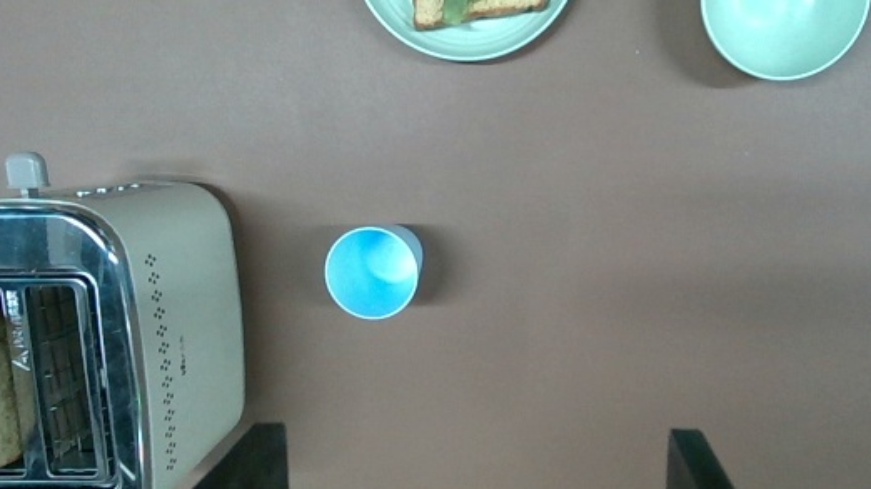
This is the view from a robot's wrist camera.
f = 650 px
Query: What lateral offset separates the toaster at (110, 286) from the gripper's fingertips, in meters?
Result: 0.266 m to the left
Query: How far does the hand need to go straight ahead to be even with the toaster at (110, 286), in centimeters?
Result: 27.0 cm
